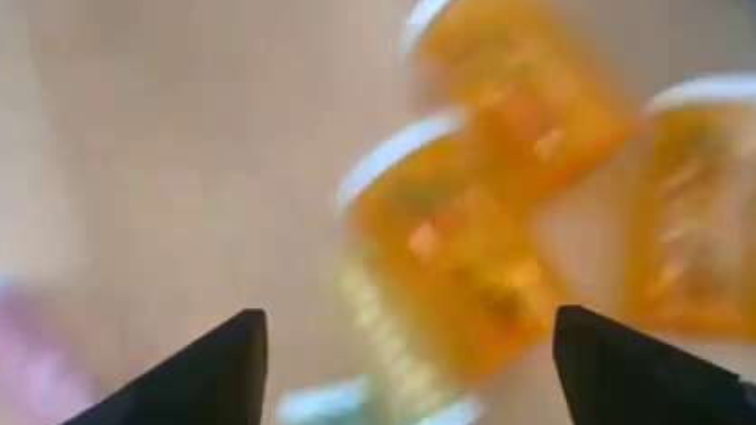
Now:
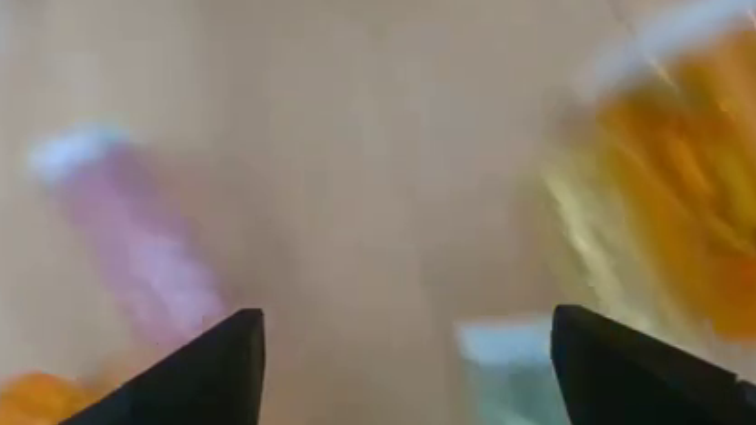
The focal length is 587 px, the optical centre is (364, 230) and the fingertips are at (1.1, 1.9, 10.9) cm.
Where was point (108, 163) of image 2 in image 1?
[0, 300]
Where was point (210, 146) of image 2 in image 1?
[81, 277]
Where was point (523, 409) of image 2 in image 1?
out of view
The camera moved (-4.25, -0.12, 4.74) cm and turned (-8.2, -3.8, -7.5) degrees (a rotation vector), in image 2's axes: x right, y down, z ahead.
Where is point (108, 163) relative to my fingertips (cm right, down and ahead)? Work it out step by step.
Same point in image 1: (0, 300)
Lens distortion: small
Without the rotation = (0, 300) rotated by (8.2, 3.8, 7.5) degrees = (52, 171)
Shift in x = 52 − 108 = -56 px
Pixels from centre = 52 − 364 = -312 px
Depth = (focal length × move right − pixels from centre × move ahead) / shift = (587 × (-4.25) − (-312) × 4.74) / (-56) = (-2494.75 − (-1478.88)) / (-56) = -1015.87 / (-56) = 18.1 cm
Right of the camera = (x − centre x) × depth / focal length = (108 − 364) × 18.1 / 587 = -7.9 cm
Down from the camera = (y − centre y) × depth / focal length = (163 − 230) × 18.1 / 587 = -2.1 cm
From the fingertips = (right, down, depth) − fingertips = (-7.9, -2.1, 18.1) − (1.1, 1.9, 10.9) = (-9.0, -4.0, 7.2) cm
Between the fingers? no
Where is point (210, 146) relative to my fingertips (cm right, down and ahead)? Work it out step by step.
Same point in image 1: (81, 277)
Lens distortion: small
Without the rotation = (81, 277) rotated by (8.2, 3.8, 7.5) degrees = (129, 159)
Shift in x = 129 − 210 = -81 px
Pixels from centre = 129 − 364 = -235 px
Depth = (focal length × move right − pixels from centre × move ahead) / shift = (587 × (-4.25) − (-235) × 4.74) / (-81) = (-2494.75 − (-1113.9)) / (-81) = -1380.85 / (-81) = 17.0 cm
Right of the camera = (x − centre x) × depth / focal length = (210 − 364) × 17.0 / 587 = -4.5 cm
Down from the camera = (y − centre y) × depth / focal length = (146 − 230) × 17.0 / 587 = -2.4 cm
From the fingertips = (right, down, depth) − fingertips = (-4.5, -2.4, 17.0) − (1.1, 1.9, 10.9) = (-5.6, -4.3, 6.1) cm
Between the fingers? no
